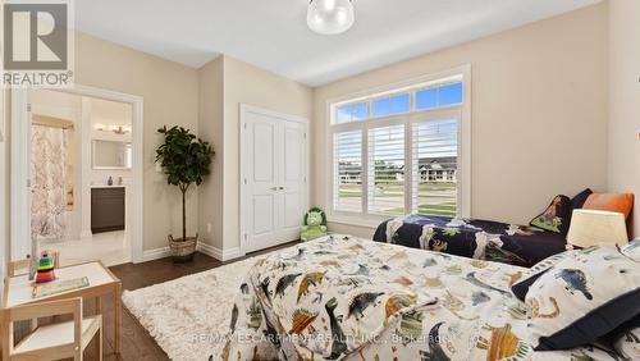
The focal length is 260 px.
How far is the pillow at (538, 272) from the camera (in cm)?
117.2
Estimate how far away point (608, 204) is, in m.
2.049
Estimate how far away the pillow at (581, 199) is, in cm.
247.7
